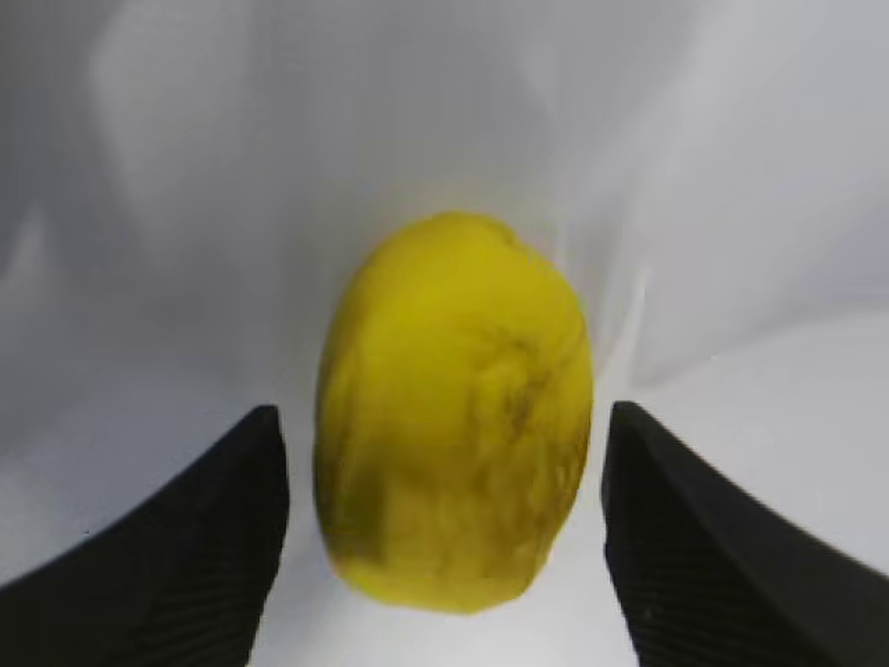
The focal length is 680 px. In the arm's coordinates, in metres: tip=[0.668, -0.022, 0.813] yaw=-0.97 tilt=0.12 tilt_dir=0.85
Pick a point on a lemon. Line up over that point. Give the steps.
Lemon: pixel (452, 409)
Where the gripper would land: (440, 450)
Gap right in the picture ≈ 0.002 m
Gap up in the picture ≈ 0.017 m
Picture right, in the arm's axes = (cos(yaw), sin(yaw)) = (cos(-0.97), sin(-0.97)) = (0.565, -0.825)
Picture up, in the arm's axes = (-sin(yaw), cos(yaw)) = (0.825, 0.565)
Move = gap right × picture right + gap up × picture up = 0.002 × (0.565, -0.825) + 0.017 × (0.825, 0.565) = (0.015, 0.008) m
New position = tip + move = (0.668, -0.022) + (0.015, 0.008) = (0.683, -0.014) m
Length of the move = √(0.015² + 0.008²) = 0.017 m
Already lined up (within 0.02 m)? 0.017 < 0.02, so yes
